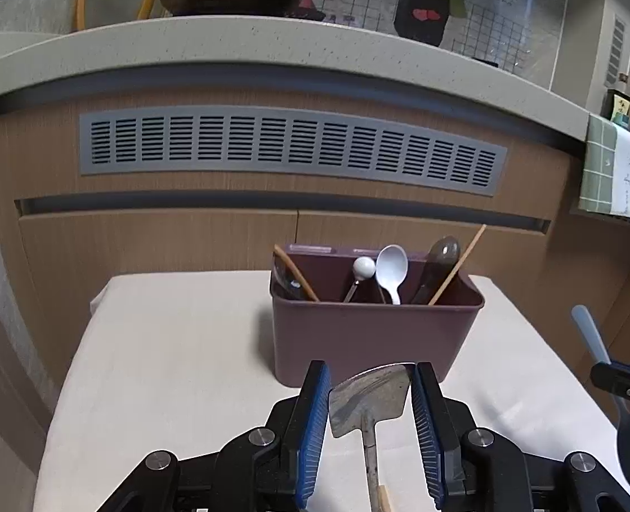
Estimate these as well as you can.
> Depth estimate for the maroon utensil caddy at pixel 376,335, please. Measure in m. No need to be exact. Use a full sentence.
The maroon utensil caddy at pixel 376,335 sits 0.28 m from the camera.
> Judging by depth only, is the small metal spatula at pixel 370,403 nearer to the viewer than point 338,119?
yes
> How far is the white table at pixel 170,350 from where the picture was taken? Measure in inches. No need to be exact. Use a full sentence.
Relative to the camera, the white table at pixel 170,350 sits at a depth of 13 in.
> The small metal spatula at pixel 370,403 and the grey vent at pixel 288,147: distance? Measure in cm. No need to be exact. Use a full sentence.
The actual distance between the small metal spatula at pixel 370,403 and the grey vent at pixel 288,147 is close to 35 cm.
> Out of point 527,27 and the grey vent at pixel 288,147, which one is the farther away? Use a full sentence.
Of point 527,27 and the grey vent at pixel 288,147, the camera is farther from point 527,27.
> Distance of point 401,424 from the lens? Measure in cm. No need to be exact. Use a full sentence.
The distance from the camera to point 401,424 is 28 cm.
